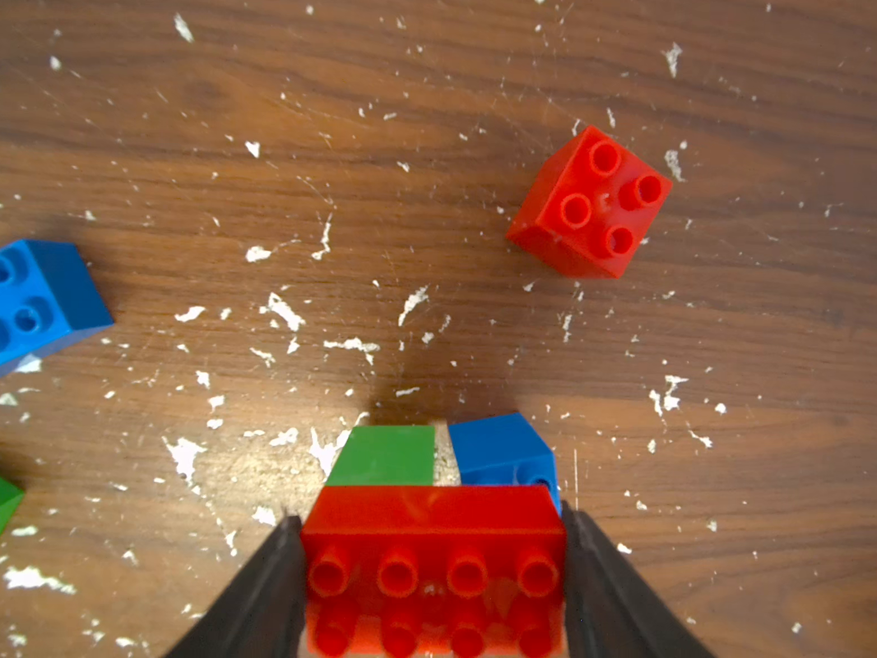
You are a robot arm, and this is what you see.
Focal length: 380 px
Going from the bottom of the image toward the top, which do you get to later: the long blue lego brick @ (14, 306) or the green leg brick @ (388, 455)?
a. the green leg brick
b. the long blue lego brick
b
If the gripper must avoid moving toward the long blue lego brick @ (14, 306), should it shift right or left in the camera image?
a. right
b. left
a
In standard image coordinates, where y grows downward, which of the blue leg brick @ (500, 451) or the long blue lego brick @ (14, 306) has the smaller y value?
a. the blue leg brick
b. the long blue lego brick
b
Always grabbing the leftmost remaining item in view, which of the blue leg brick @ (500, 451) or the long blue lego brick @ (14, 306) gets picked second?
a. the blue leg brick
b. the long blue lego brick
a
